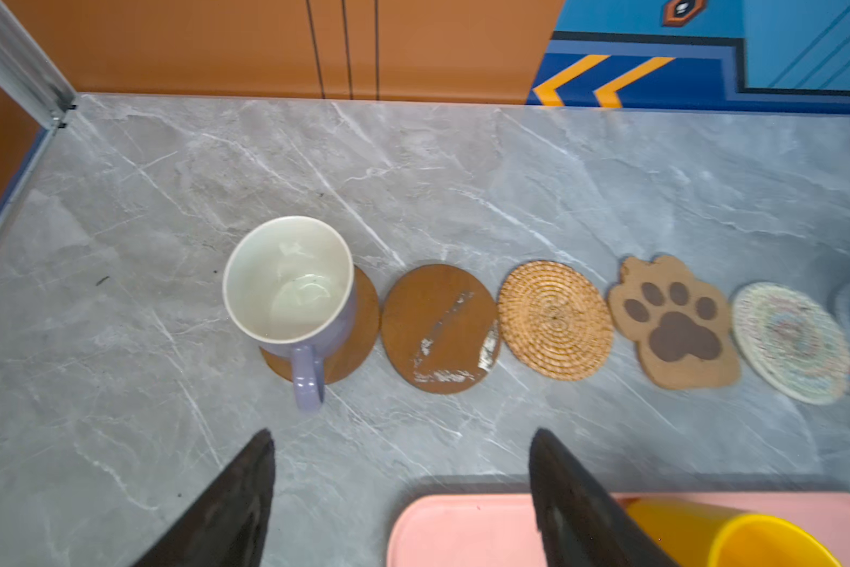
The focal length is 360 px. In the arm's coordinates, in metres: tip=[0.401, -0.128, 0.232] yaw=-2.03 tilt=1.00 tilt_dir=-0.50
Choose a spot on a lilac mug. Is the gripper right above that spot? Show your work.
Lilac mug: pixel (292, 287)
Spot straight below the gripper: (382, 467)
Error right in the image ≈ -0.084 m
Error up in the image ≈ 0.131 m
Image right, in the arm's axes = (cos(yaw), sin(yaw)) = (cos(-2.03), sin(-2.03)) = (-0.443, -0.896)
Image up, in the arm's axes = (-sin(yaw), cos(yaw)) = (0.896, -0.443)
Move = error right * image right + error up * image up = -0.084 * (-0.443, -0.896) + 0.131 * (0.896, -0.443) = (0.155, 0.017) m
Goal = tip + move = (0.401, -0.128) + (0.155, 0.017) = (0.556, -0.111) m
Distance to move = sqrt(0.155^2 + 0.017^2) = 0.156 m
Lined up (within 0.02 m)? 0.156 >= 0.02, so no
